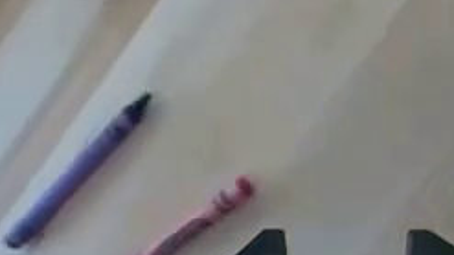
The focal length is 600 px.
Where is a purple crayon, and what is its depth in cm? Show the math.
Pixel: (96, 153)
Edge pixels: (10, 247), (150, 93)
Size in the image = √((150 − 10)² + (247 − 93)²) = 208 px
Real size ≈ 9.4 cm
Distance = focal length × real size ÷ size in the image = 600 × 9.4 ÷ 208 = 27.1 cm
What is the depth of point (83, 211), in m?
0.256
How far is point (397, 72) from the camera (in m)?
0.220
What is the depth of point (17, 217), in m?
0.266
